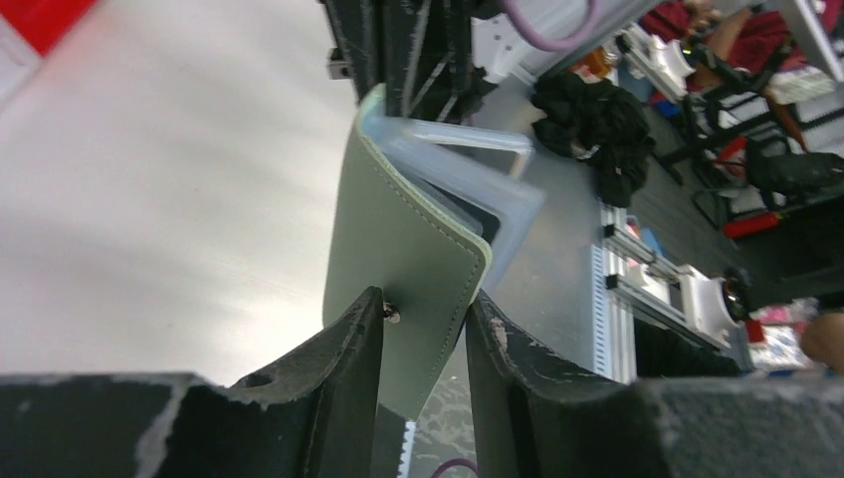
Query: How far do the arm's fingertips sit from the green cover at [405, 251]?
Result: 18 millimeters
